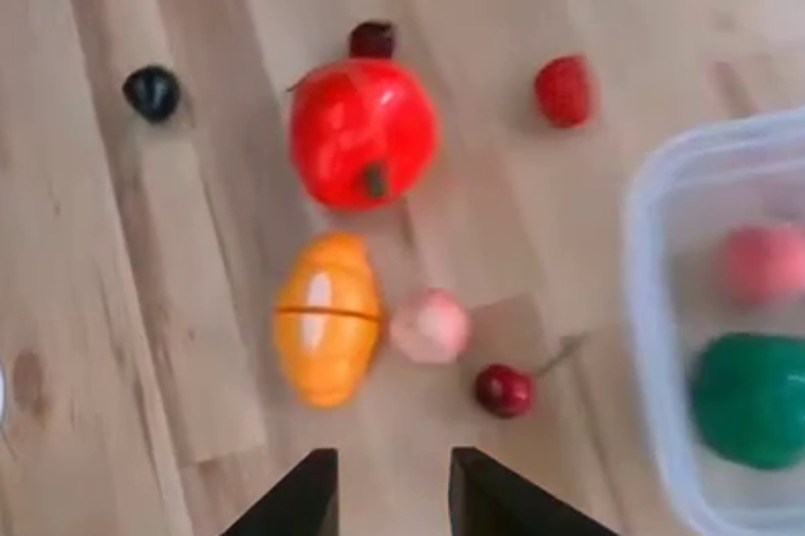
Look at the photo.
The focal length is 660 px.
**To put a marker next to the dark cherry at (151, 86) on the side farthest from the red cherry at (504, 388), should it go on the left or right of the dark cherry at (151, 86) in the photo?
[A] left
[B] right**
A

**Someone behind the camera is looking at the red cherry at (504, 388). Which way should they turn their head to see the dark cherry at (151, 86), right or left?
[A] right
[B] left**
B

